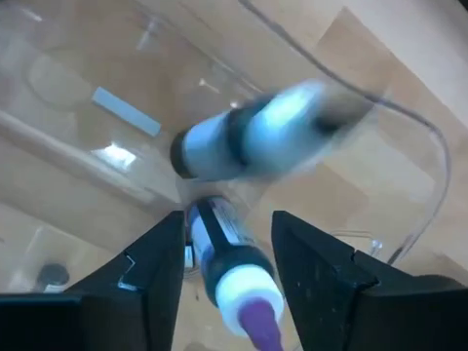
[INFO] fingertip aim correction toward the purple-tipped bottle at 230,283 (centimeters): 0 to the left, 3 down
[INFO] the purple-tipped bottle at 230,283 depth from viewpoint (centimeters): 13
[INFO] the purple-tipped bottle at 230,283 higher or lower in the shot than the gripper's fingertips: lower
